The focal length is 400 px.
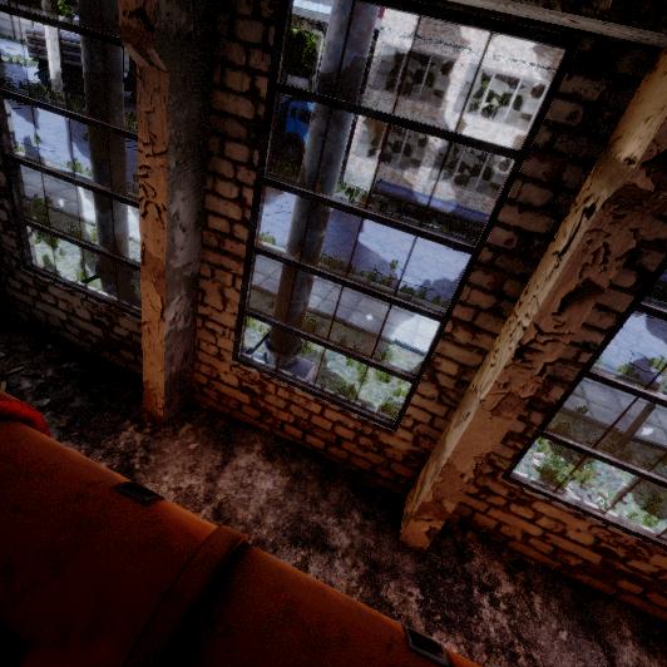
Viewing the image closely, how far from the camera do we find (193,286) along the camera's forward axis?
597 cm

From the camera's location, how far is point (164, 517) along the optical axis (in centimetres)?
382

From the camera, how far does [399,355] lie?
36.5 ft

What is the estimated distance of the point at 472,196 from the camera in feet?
72.7

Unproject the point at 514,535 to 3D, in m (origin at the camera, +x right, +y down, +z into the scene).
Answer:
(2.82, 3.14, 6.54)

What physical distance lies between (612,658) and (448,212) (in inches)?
734

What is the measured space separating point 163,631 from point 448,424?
4167 mm

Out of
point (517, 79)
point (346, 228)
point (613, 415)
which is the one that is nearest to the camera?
point (613, 415)

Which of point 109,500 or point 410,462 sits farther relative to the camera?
point 410,462

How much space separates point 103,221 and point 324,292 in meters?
6.93

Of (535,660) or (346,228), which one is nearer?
(535,660)

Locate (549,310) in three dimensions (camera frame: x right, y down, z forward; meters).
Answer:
(2.04, -0.23, 3.86)

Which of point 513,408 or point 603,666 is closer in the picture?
point 513,408

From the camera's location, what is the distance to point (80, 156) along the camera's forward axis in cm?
1801

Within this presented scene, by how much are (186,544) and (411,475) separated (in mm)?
3981

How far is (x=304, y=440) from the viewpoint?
7064 millimetres

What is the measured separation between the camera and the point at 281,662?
3.06 m

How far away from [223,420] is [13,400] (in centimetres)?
333

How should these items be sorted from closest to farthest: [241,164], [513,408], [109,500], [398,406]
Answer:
[109,500] → [513,408] → [241,164] → [398,406]

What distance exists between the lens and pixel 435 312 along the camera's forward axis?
17.0 ft

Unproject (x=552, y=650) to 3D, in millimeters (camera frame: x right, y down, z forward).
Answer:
(2918, 4218, 5709)

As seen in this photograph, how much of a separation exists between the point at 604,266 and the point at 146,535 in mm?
4617

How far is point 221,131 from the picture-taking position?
4.81m
